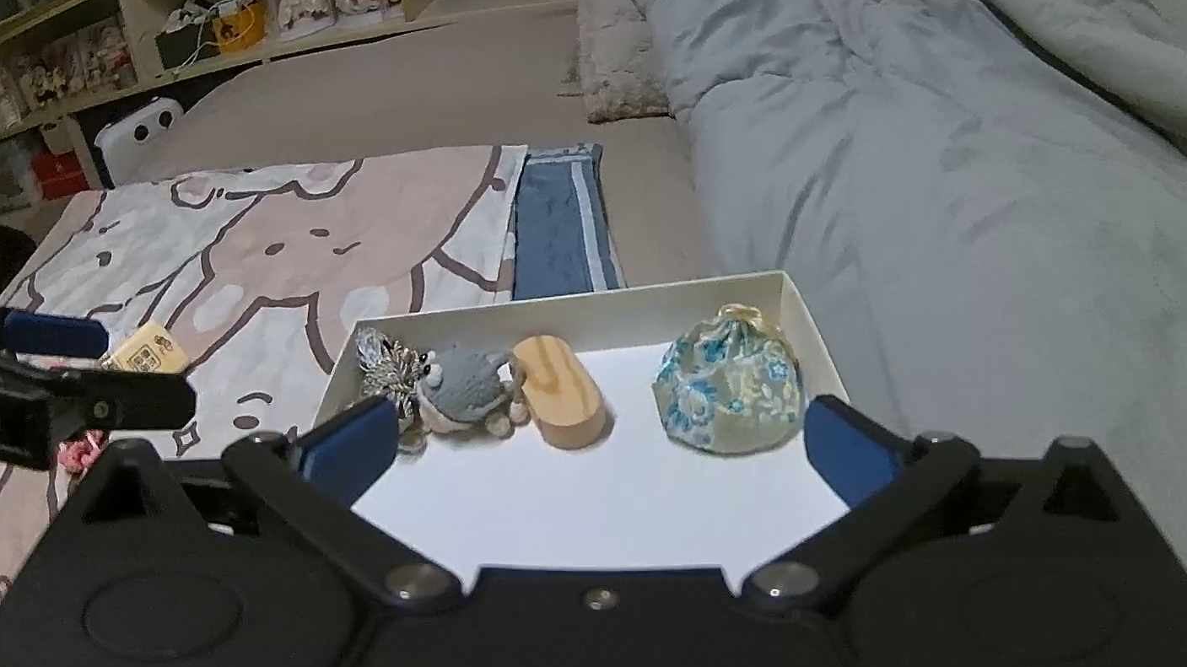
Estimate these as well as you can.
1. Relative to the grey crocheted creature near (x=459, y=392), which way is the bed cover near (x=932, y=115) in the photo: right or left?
Right
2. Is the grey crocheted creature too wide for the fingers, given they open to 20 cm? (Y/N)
N
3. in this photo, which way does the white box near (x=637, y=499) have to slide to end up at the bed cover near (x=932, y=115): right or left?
Right
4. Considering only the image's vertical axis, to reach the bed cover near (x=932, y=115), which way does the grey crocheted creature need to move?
Up
